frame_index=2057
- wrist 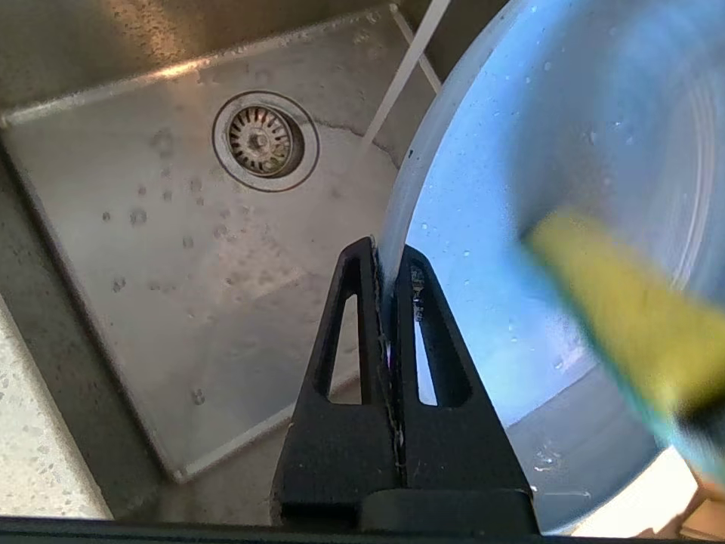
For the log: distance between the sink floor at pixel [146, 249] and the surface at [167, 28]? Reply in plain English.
They're about 20.5 centimeters apart.
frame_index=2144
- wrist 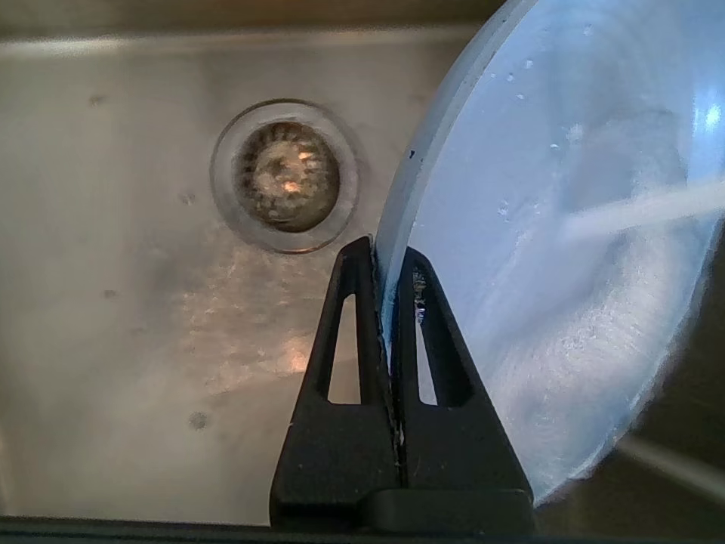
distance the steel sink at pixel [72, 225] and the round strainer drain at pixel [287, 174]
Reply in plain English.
That's roughly 14.5 centimeters.
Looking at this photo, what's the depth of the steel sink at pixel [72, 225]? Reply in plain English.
Its depth is about 29.4 centimeters.
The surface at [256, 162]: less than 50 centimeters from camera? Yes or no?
yes
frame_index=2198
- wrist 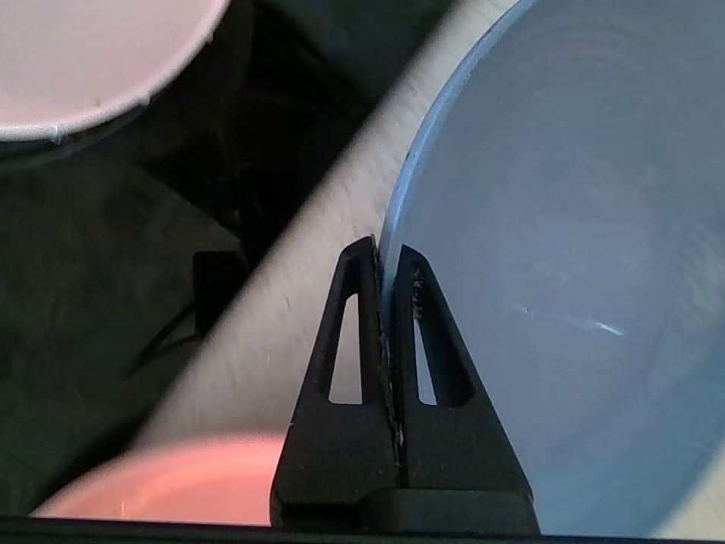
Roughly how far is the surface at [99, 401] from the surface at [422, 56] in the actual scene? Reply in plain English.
Roughly 18.9 centimeters.
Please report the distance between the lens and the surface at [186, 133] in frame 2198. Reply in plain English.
18.2 centimeters or so.
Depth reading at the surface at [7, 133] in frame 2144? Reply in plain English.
The surface at [7, 133] in frame 2144 sits about 27.4 centimeters away.
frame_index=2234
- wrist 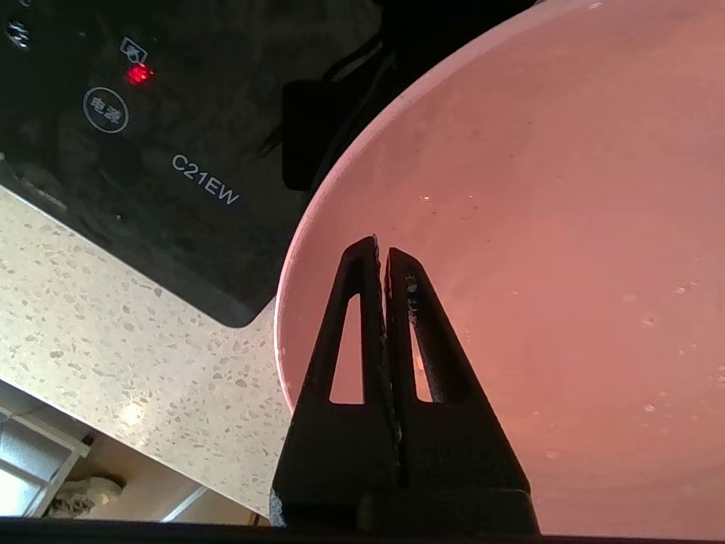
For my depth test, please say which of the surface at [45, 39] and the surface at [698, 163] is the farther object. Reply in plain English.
The surface at [698, 163] is farther.
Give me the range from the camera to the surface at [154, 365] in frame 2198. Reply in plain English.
Roughly 19.1 centimeters from the viewpoint.
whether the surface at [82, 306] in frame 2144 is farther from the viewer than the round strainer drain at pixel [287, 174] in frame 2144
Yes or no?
no
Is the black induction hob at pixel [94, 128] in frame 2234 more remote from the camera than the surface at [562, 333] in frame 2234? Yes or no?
no
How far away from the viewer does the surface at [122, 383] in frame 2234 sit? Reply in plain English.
Approximately 20.0 centimeters.
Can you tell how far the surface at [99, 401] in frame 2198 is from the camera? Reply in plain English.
18.6 centimeters, roughly.
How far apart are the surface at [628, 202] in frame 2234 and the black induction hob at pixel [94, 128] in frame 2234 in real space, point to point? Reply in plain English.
Around 16.1 centimeters, point to point.
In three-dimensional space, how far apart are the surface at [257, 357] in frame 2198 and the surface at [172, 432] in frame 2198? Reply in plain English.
It's about 4.4 centimeters.
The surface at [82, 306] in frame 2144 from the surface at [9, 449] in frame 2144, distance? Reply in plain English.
They're about 10.2 centimeters apart.
